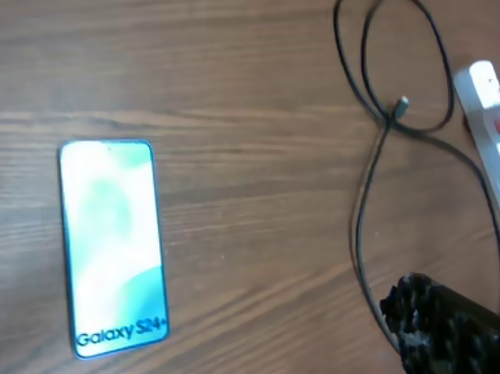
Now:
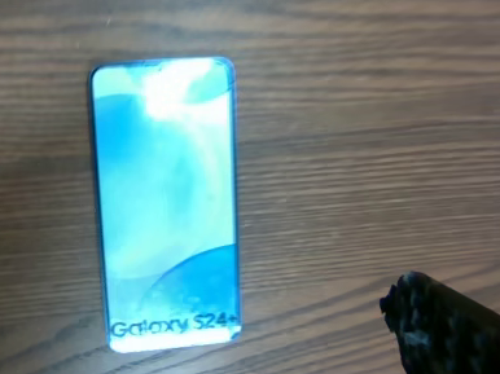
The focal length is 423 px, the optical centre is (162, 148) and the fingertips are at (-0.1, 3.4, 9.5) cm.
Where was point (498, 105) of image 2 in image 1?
[300, 170]
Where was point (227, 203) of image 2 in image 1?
[154, 237]
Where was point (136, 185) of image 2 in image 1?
[95, 224]
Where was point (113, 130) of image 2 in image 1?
[77, 185]
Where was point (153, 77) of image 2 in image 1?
[102, 150]
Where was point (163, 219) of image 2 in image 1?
[113, 249]
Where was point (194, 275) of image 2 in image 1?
[135, 290]
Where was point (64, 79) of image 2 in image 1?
[40, 153]
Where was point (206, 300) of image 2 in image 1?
[144, 309]
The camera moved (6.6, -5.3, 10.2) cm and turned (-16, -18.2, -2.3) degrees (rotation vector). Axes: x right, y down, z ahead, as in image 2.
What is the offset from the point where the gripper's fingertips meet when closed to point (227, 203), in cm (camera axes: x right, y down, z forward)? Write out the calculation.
Match in image 1: (154, 237)
Lens distortion: small
With the camera's turn undone = (154, 237) rotated by (16, 18.2, 2.3) degrees = (291, 120)
Shift in y = 120 - 203 = -83 px
Pixels from centre = 120 - 148 = -28 px
Depth = (focal length * move down - pixels from centre * move ahead) / shift = (423 * (-5.3) - (-28) * 10.2) / (-83) = (-2241.9 - (-285.6)) / (-83) = -1956.3 / (-83) = 23.6 cm
Right of the camera = (x - centre x) * depth / focal length = (227 - 162) * 23.6 / 423 = 3.6 cm
Down from the camera = (y - centre y) * depth / focal length = (203 - 148) * 23.6 / 423 = 3.1 cm
From the fingertips = (right, down, depth) - fingertips = (3.6, 3.1, 23.6) - (-0.1, 3.4, 9.5) = (3.7, -0.3, 14.1) cm
If I closed now, would that point be between the fingertips? no
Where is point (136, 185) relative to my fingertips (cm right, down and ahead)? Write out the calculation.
Match in image 1: (95, 224)
Lens distortion: small
With the camera's turn undone = (95, 224) rotated by (16, 18.2, 2.3) degrees = (231, 104)
Shift in x = 231 - 136 = 95 px
Pixels from centre = 231 - 162 = 69 px
Depth = (focal length * move right - pixels from centre * move ahead) / shift = (423 * 6.6 - 69 * 10.2) / 95 = (2791.8 - 703.8) / 95 = 2088 / 95 = 22.0 cm
Right of the camera = (x - centre x) * depth / focal length = (136 - 162) * 22.0 / 423 = -1.4 cm
Down from the camera = (y - centre y) * depth / focal length = (185 - 148) * 22.0 / 423 = 1.9 cm
From the fingertips = (right, down, depth) - fingertips = (-1.4, 1.9, 22.0) - (-0.1, 3.4, 9.5) = (-1.3, -1.5, 12.5) cm
If I closed now, would that point be between the fingertips? no
